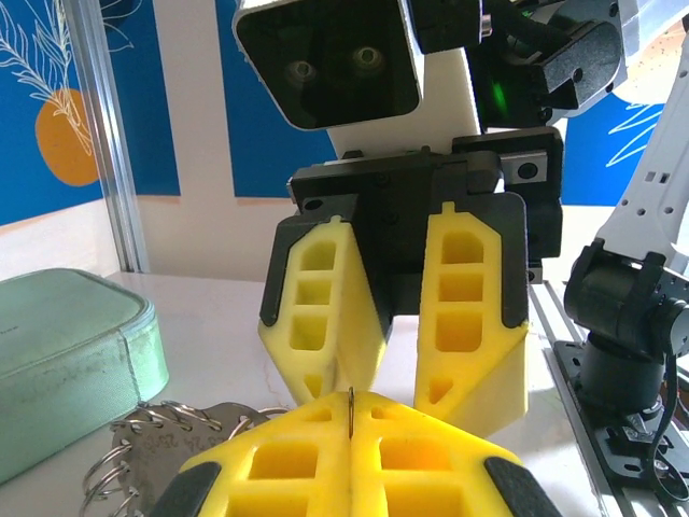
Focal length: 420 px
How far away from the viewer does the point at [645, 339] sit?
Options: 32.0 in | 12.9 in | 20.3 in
12.9 in
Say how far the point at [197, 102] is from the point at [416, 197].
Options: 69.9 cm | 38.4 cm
69.9 cm
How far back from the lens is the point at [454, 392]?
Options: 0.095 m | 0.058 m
0.095 m
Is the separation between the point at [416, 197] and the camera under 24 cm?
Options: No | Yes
Yes
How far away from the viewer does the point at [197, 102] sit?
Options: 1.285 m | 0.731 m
0.731 m
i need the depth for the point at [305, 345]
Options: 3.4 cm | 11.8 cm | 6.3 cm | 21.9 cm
11.8 cm
